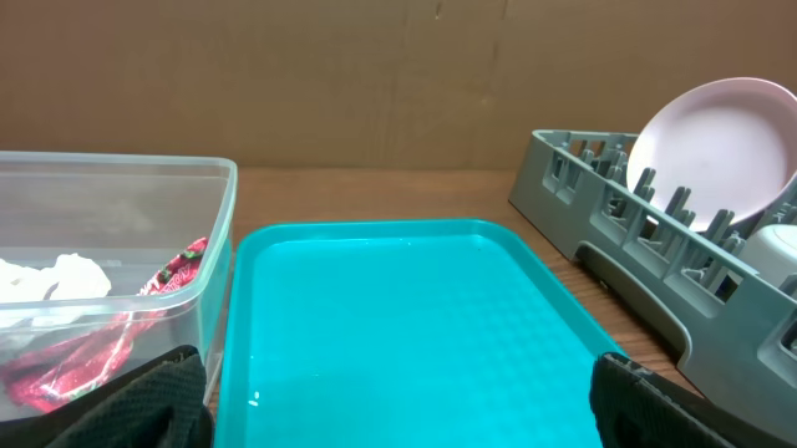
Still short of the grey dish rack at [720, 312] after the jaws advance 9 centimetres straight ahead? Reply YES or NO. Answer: YES
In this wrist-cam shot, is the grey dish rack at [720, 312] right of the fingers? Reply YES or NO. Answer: YES
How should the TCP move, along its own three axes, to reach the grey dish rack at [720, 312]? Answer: right 24.2 centimetres, then down 12.0 centimetres, then forward 17.2 centimetres
